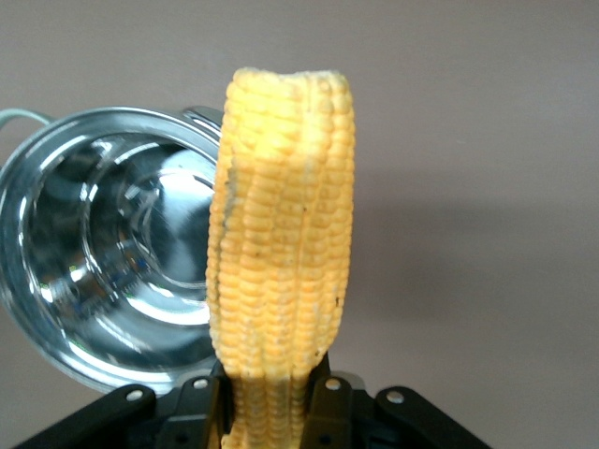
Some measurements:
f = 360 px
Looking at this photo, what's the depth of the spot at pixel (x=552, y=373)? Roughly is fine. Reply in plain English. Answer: From the lens, the spot at pixel (x=552, y=373) is about 17 inches away.
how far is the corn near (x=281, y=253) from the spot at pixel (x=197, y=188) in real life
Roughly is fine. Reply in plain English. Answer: The Euclidean distance from the spot at pixel (x=197, y=188) to the corn near (x=281, y=253) measures 11 inches.
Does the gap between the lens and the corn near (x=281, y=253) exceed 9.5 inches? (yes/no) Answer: no
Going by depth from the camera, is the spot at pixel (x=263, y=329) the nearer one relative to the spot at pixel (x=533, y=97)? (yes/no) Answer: yes
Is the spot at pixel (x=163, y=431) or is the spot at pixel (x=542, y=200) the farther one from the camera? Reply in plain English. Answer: From the camera's viewpoint, the farther of the spot at pixel (x=163, y=431) and the spot at pixel (x=542, y=200) is the spot at pixel (x=542, y=200).
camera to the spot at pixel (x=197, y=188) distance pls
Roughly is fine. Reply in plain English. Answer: Along the camera's viewing axis, the spot at pixel (x=197, y=188) is 14 inches out.
